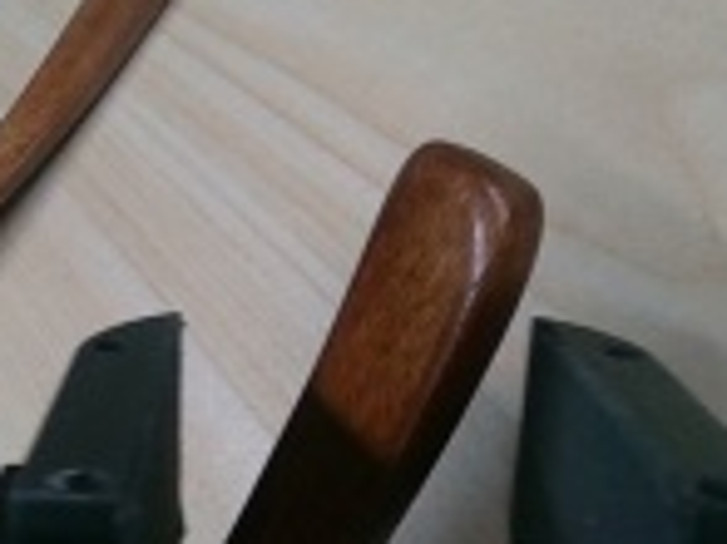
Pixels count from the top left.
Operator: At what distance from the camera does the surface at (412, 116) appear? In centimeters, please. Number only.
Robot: 14.3
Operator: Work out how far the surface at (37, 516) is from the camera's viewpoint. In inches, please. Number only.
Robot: 2.6
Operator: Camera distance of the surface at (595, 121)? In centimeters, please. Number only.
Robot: 12.8
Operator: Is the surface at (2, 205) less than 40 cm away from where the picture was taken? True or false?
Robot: True
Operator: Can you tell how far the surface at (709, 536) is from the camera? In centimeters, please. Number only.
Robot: 6.7
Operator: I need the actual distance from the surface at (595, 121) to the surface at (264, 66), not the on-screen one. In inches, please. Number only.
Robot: 2.1
